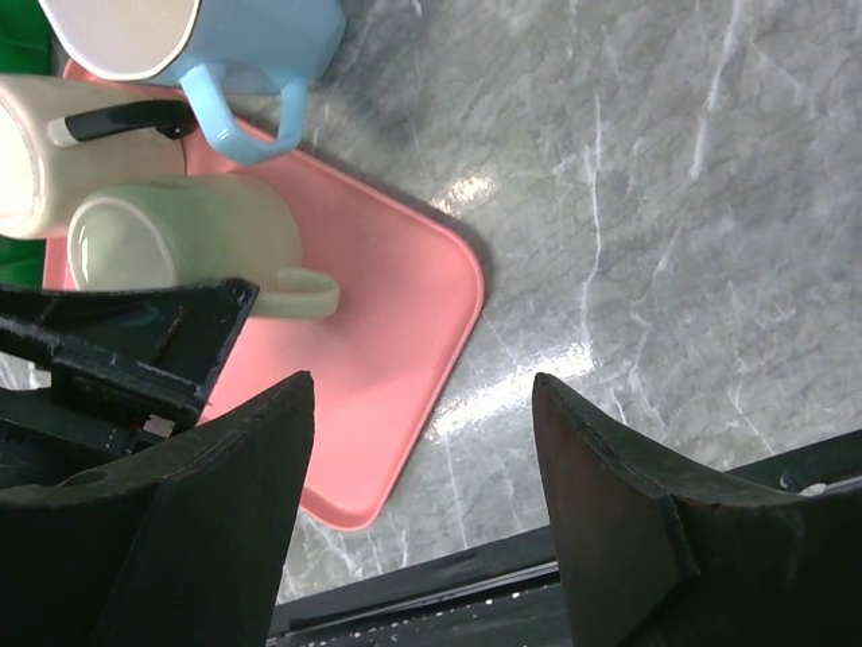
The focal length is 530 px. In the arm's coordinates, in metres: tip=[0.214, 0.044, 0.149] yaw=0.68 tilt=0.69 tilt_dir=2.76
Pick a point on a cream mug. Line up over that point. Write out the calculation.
Cream mug: at (76, 138)
Going straight down, the gripper lands at: (536, 283)
Offset right in the picture ≈ -0.217 m
Offset up in the picture ≈ 0.074 m
Picture right, in the arm's axes = (cos(yaw), sin(yaw)) = (cos(0.68), sin(0.68)) = (0.778, 0.629)
Picture up, in the arm's axes = (-sin(yaw), cos(yaw)) = (-0.629, 0.778)
Move = offset right × picture right + offset up × picture up = -0.217 × (0.778, 0.629) + 0.074 × (-0.629, 0.778) = (-0.215, -0.079) m
New position = tip + move = (0.214, 0.044) + (-0.215, -0.079) = (-0.001, -0.035) m
Distance to move = √((-0.215)² + (-0.079)²) = 0.229 m
Lined up to begin with (within 0.02 m)? 0.229 ≥ 0.02, so no
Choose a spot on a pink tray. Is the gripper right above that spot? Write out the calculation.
Pink tray: at (381, 357)
Going straight down, the gripper lands at: (536, 283)
Offset right in the picture ≈ -0.091 m
Offset up in the picture ≈ -0.052 m
Picture right, in the arm's axes = (cos(yaw), sin(yaw)) = (cos(0.68), sin(0.68)) = (0.778, 0.629)
Picture up, in the arm's axes = (-sin(yaw), cos(yaw)) = (-0.629, 0.778)
Move = offset right × picture right + offset up × picture up = -0.091 × (0.778, 0.629) + (-0.052) × (-0.629, 0.778) = (-0.038, -0.098) m
New position = tip + move = (0.214, 0.044) + (-0.038, -0.098) = (0.176, -0.054) m
Distance to move = √((-0.038)² + (-0.098)²) = 0.105 m
Lined up (within 0.02 m)? 0.105 ≥ 0.02, so no
